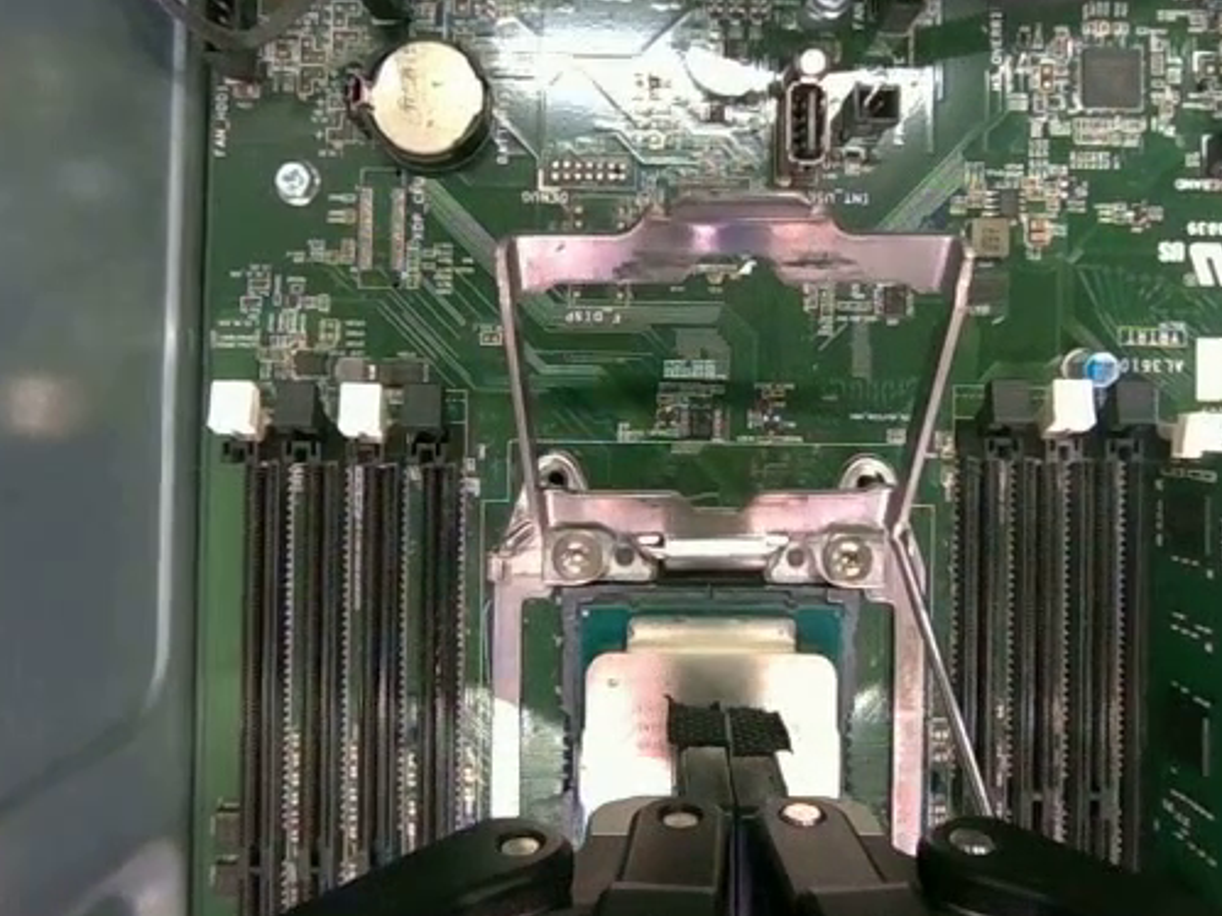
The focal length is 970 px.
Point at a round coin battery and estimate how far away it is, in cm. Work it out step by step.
Pixel: (429, 99)
Edge pixels: (385, 52), (466, 157)
Apparent size = √((466 - 385)² + (157 - 52)²) = 133 px
Real size ≈ 2.3 cm
Depth = focal length · real size / apparent size = 970 · 2.3 / 133 = 16.8 cm
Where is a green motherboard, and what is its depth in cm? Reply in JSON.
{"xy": [625, 145], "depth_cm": 17.5}
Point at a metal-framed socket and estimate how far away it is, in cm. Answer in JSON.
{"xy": [532, 689], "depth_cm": 17.1}
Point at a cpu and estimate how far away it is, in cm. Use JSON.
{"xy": [642, 679], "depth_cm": 16.5}
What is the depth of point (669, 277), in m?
0.17
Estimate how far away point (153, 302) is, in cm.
16.1
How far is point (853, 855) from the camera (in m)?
0.10
